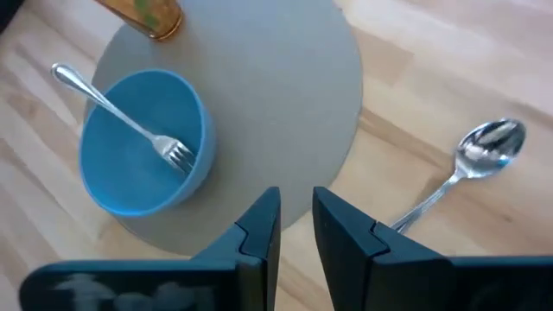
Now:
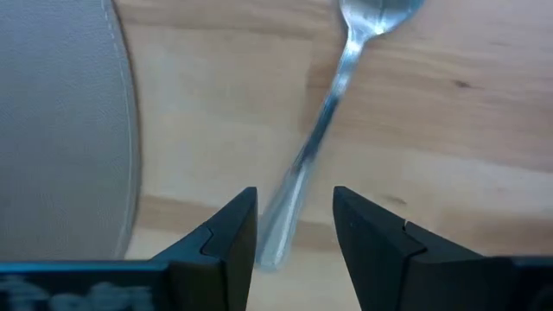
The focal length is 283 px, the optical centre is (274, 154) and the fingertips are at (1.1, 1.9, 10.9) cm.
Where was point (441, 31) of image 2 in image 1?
[502, 190]
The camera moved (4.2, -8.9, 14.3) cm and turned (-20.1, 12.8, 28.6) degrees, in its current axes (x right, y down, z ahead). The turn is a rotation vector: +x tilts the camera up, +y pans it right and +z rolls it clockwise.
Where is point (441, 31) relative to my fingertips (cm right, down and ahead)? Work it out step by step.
In image 1: (502, 190)
Lens distortion: small
Without the rotation = (502, 190) rotated by (20.1, -12.8, -28.6) degrees = (394, 2)
Shift in x = 394 - 441 = -47 px
Pixels from centre = 394 - 274 = 120 px
Depth = (focal length · move right - pixels from centre · move ahead) / shift = (283 · 4.2 - 120 · 14.3) / (-47) = (1188.6 - 1716) / (-47) = -527.4 / (-47) = 11.2 cm
Right of the camera ≈ 6.7 cm
Down from the camera ≈ -5.0 cm
From the fingertips = (right, down, depth) - fingertips = (6.7, -5.0, 11.2) - (1.1, 1.9, 10.9) = (5.6, -6.9, 0.3) cm
Would closing now pinch that exact spot? no
